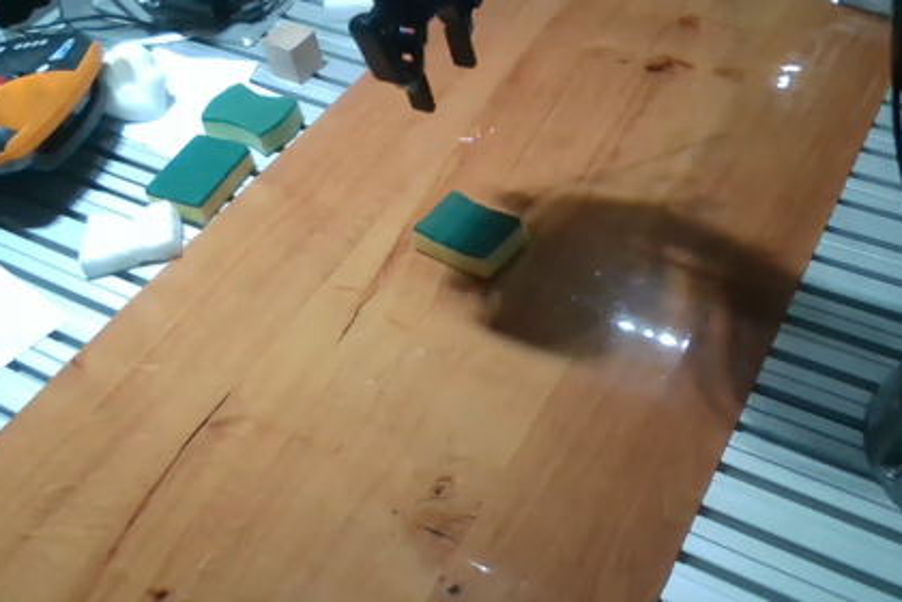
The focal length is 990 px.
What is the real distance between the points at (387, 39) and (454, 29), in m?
0.11
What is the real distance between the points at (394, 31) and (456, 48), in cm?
8.0
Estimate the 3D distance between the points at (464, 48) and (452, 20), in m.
0.03
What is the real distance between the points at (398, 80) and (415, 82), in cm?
3.0
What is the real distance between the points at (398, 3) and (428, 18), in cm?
4.0
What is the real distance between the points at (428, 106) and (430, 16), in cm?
7.3
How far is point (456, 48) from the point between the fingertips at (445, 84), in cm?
3.6
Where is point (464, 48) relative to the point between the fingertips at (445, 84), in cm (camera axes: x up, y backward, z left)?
3.2, -0.5, -1.6
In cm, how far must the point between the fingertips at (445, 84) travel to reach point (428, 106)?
4.0
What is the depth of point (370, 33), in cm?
73.5
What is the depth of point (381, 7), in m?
0.74
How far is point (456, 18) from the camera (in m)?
0.83
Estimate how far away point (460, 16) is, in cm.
81.7
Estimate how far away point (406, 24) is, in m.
0.77
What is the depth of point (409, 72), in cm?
78.2
